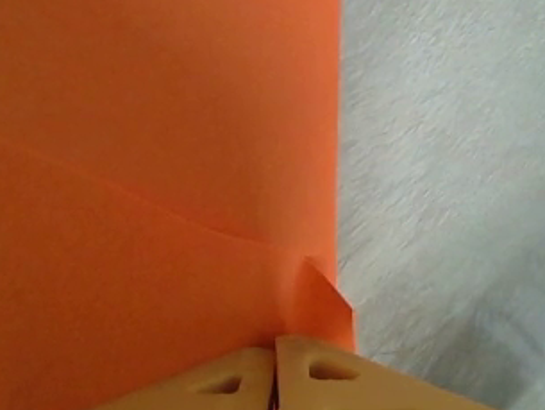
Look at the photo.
Which is the far one, the point at (92,163) or the point at (522,294)? -> the point at (522,294)
does the point at (529,346) sit closer to the lens than the point at (238,183) does -> no
is the camera less than 6 in away from the point at (285,47) -> yes
distance the point at (92,163) and the point at (238,183) -> ~0.7 in
Find the depth of the point at (11,181). -> ~2.1 in
Estimate, in the real 3D scene, the distance from the point at (522,294) to the point at (279,323). -> ~3.9 in
What depth would a depth sensor at the camera report for the point at (279,323)? -> ~3.4 in
From the point at (285,47), how far is the point at (529,346)? -> ~6.3 in
